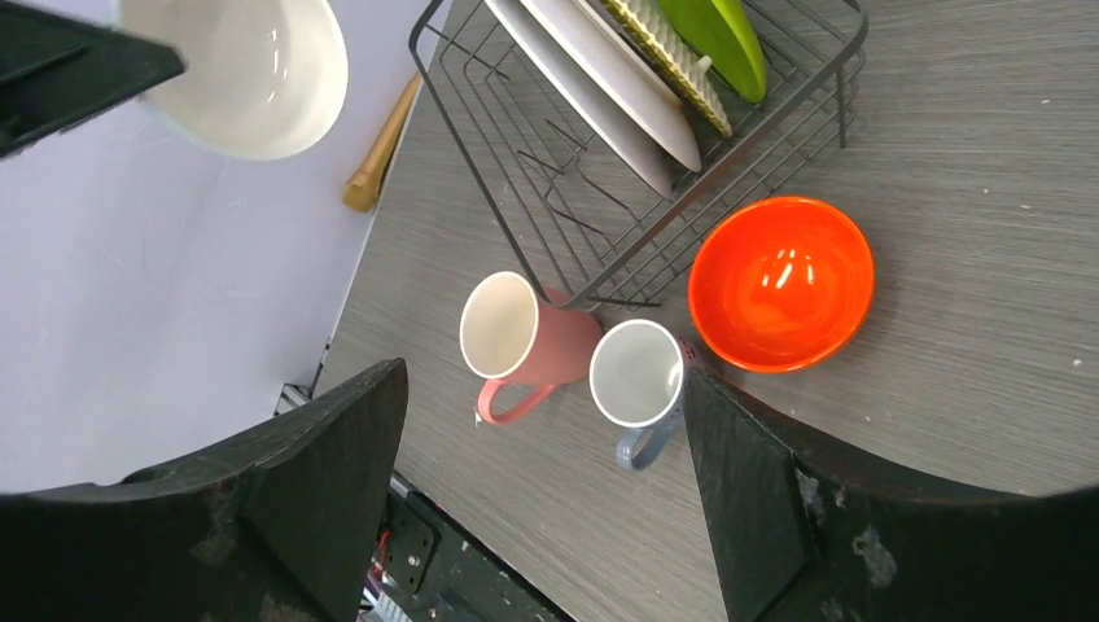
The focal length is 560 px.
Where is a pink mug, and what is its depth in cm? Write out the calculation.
Pixel: (506, 333)
Opposite edges: (461, 325), (565, 382)
Size in pixels = √((565 − 461)² + (382 − 325)²) = 119 px
True size ≈ 9.6 cm
Distance from the camera = focal length × true size / size in pixels = 560 × 9.6 / 119 = 45.2 cm
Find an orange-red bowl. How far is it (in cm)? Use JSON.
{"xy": [780, 292], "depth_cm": 36.9}
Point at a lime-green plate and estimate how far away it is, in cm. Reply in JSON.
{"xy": [722, 39], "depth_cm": 36.0}
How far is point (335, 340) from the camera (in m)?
0.768
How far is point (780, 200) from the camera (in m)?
0.349
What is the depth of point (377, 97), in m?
0.816
